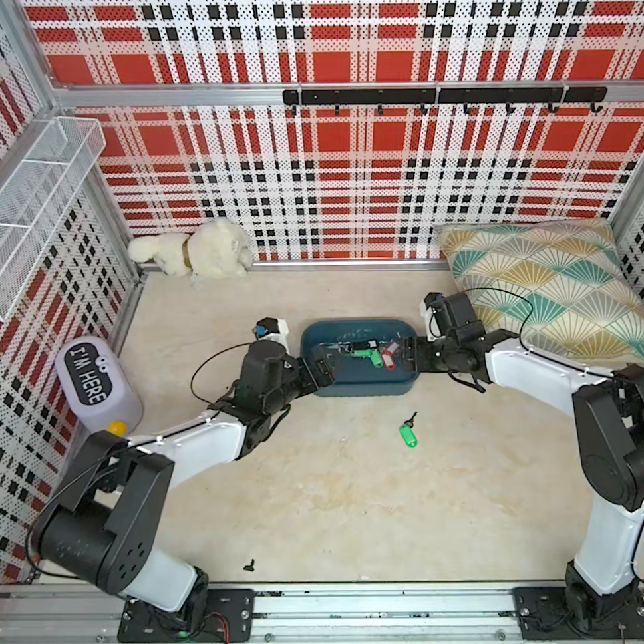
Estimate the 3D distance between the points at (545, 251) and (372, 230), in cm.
41.6
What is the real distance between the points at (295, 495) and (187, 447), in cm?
38.3
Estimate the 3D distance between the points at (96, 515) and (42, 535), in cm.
5.5
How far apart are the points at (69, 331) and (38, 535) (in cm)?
63.9
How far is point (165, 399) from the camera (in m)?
0.995
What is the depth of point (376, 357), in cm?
105.5
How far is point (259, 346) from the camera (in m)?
0.732
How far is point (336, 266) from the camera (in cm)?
131.2
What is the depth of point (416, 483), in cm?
88.9
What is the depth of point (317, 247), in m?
1.274
